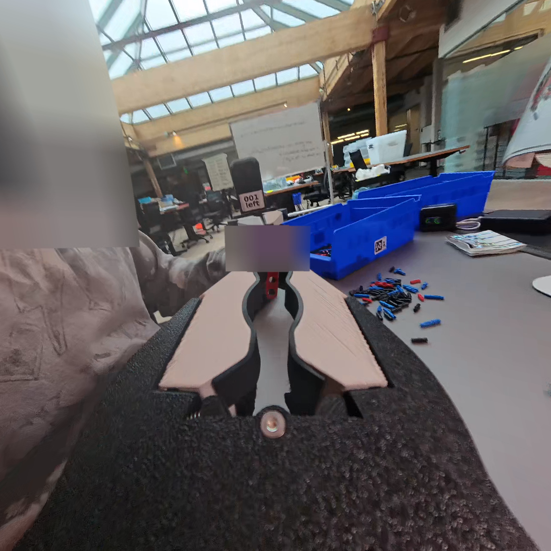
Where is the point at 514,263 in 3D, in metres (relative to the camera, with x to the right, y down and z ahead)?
(0.381, -0.019, 0.369)

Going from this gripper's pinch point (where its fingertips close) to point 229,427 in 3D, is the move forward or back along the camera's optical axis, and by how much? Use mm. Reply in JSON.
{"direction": "back", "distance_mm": 102}

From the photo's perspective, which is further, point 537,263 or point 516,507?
point 537,263

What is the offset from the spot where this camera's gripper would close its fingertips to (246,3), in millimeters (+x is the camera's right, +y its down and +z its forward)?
(-531, -4940, 4059)

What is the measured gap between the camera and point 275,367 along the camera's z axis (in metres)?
0.279

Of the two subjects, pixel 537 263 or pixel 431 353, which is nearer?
pixel 431 353

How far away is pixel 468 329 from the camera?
10.48 inches

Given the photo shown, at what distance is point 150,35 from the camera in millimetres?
4336

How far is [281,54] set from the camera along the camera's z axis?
14.713ft

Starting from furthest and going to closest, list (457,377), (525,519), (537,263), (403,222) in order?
(403,222)
(537,263)
(457,377)
(525,519)

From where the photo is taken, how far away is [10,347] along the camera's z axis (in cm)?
17.8

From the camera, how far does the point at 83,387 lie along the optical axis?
21.0cm

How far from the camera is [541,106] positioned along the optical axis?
299 millimetres

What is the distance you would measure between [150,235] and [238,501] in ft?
12.793

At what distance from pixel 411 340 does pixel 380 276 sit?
0.552 feet

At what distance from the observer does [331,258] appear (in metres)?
0.418

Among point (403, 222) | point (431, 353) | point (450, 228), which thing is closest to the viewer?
point (431, 353)

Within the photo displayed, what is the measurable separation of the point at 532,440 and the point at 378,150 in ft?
15.799

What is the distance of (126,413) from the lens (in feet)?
0.187

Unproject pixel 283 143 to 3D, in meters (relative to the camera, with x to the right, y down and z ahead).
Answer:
(0.080, -1.338, 2.352)

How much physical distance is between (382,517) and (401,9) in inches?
260.95

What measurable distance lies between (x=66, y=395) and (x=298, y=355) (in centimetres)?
23.8

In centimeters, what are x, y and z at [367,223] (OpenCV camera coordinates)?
(17.6, -9.8, 44.2)

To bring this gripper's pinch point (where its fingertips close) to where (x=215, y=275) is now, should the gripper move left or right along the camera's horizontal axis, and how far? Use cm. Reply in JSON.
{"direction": "left", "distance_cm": 11.4}

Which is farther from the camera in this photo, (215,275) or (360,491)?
(215,275)

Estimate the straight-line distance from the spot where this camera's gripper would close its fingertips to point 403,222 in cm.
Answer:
46.8

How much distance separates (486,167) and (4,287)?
21.411 ft
